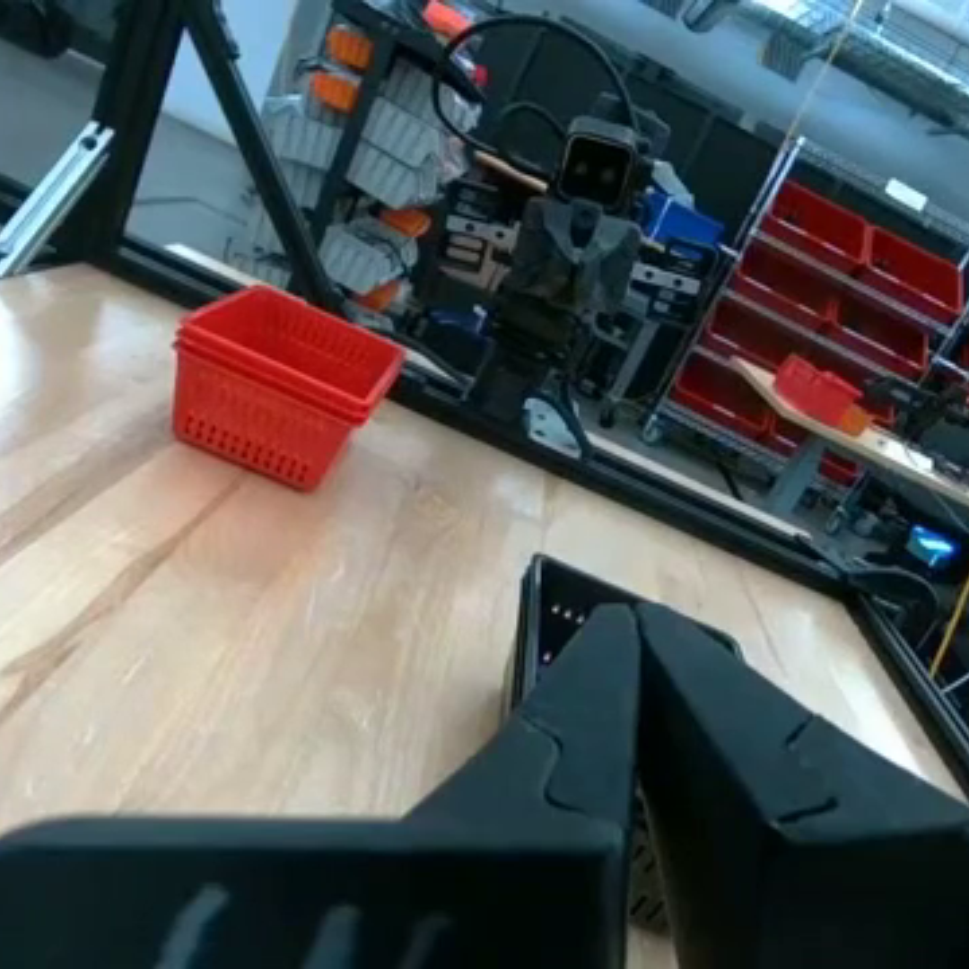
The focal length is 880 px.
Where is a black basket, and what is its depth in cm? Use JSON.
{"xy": [561, 590], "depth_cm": 41.6}
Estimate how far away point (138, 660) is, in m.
0.331
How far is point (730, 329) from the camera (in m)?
4.315
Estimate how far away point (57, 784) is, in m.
0.267
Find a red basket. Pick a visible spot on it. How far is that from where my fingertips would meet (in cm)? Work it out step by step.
Where the fingertips would meet: at (631, 640), depth: about 10.9 cm
Red basket: at (286, 375), depth: about 47.1 cm
Forward = object depth - fingertip depth = 47.1 - 10.9 = 36.2 cm
Right of the fingertips: about -15.1 cm
Down from the fingertips: about -8.1 cm
Total distance = sqrt(forward^2 + right^2 + down^2) = sqrt(36.2^2 + (-15.1)^2 + (-8.1)^2) = 40.1 cm
